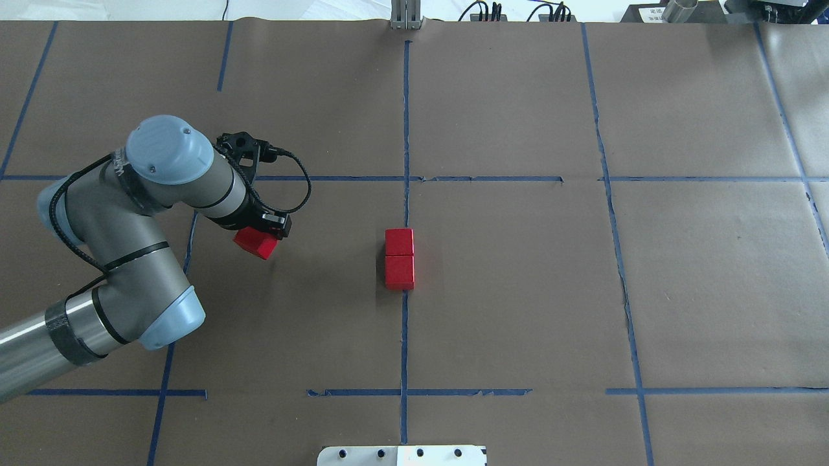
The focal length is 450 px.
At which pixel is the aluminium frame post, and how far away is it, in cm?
(404, 14), 99.2 cm
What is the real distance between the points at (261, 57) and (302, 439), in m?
0.781
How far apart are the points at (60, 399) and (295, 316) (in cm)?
39.6
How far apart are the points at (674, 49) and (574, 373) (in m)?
0.765
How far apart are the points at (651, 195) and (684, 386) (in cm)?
35.6
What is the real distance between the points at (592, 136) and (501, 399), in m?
0.556
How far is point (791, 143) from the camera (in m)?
0.935
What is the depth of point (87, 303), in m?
0.496
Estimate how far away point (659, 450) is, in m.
0.730
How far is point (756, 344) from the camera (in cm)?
79.0
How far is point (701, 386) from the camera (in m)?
0.765
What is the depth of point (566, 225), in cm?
86.4
